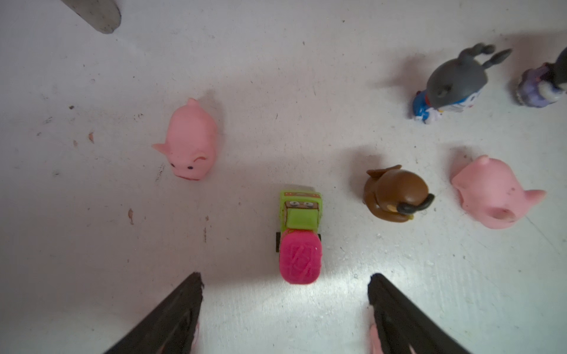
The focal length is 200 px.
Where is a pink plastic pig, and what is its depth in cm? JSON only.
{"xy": [191, 142], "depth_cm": 12.5}
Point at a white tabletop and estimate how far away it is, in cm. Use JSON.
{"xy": [91, 245], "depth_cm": 14.4}
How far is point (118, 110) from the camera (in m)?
0.15
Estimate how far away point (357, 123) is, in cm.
15.1
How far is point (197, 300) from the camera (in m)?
0.09
